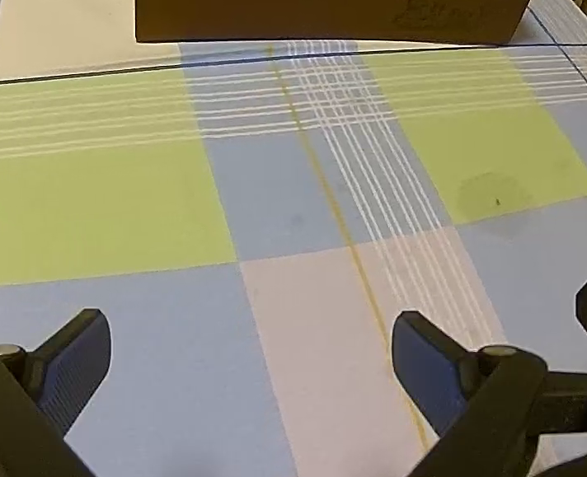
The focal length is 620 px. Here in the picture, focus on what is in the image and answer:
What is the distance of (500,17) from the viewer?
0.503 meters

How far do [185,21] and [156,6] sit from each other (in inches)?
1.11

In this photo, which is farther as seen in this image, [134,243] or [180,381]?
[134,243]

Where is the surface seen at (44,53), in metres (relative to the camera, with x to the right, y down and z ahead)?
(-0.190, -0.139, 0.427)

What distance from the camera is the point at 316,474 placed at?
29.5 centimetres

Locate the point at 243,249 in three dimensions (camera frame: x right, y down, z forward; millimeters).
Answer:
(-29, 6, 364)

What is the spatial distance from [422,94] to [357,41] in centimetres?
7.4

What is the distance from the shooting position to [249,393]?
31.4cm

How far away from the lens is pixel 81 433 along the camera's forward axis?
0.284 metres

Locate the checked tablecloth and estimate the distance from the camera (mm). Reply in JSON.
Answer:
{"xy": [103, 217], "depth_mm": 359}

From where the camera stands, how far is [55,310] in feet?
1.044

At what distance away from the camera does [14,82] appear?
1.334 feet

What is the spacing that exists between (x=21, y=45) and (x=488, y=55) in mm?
401

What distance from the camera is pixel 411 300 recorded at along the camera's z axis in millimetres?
364

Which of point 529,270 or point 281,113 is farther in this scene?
point 281,113

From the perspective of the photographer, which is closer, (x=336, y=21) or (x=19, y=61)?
(x=19, y=61)

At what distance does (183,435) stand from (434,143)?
0.276m

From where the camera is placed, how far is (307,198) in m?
0.395
